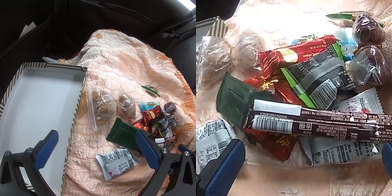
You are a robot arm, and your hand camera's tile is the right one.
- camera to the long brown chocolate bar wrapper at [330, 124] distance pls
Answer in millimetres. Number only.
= 133
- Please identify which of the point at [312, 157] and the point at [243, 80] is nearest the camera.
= point at [312, 157]
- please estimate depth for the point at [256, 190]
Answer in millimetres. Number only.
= 164
